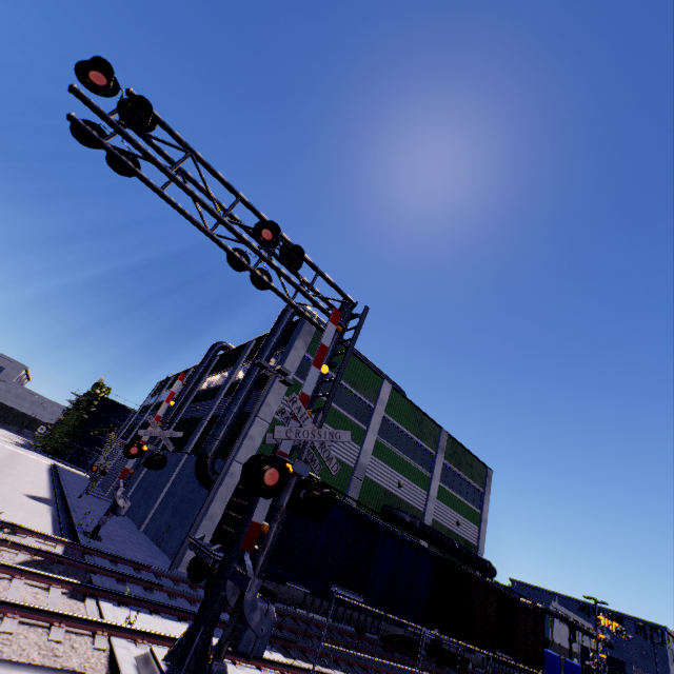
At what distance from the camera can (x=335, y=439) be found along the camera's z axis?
289 inches

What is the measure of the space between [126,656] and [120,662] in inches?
13.2

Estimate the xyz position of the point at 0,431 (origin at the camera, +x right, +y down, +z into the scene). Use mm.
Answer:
(-68830, 19281, 68938)

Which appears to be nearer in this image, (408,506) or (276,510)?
(276,510)

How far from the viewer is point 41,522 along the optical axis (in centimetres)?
1389

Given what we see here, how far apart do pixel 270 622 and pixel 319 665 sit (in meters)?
7.65

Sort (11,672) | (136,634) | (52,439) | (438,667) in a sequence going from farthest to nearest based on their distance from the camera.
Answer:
(52,439), (438,667), (136,634), (11,672)

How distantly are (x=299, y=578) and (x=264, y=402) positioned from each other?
865 cm

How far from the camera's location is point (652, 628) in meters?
71.1

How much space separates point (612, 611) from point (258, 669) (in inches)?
4221

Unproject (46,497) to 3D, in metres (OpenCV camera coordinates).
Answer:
(-17.08, 9.46, 19.84)

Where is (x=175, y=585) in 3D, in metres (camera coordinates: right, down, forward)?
(-5.86, 8.99, 12.22)

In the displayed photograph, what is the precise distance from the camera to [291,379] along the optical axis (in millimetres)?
19297

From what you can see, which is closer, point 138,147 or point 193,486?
point 138,147

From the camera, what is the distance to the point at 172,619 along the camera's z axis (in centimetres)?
887

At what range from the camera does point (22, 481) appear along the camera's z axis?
21.5 meters

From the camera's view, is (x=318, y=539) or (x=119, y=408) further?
(x=119, y=408)

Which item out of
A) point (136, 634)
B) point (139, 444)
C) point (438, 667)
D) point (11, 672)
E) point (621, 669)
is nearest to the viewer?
point (11, 672)

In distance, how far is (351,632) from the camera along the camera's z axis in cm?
1678

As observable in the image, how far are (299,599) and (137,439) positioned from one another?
109 feet

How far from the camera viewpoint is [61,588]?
7.79m

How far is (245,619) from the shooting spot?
5277 mm

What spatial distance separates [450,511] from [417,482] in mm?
4799
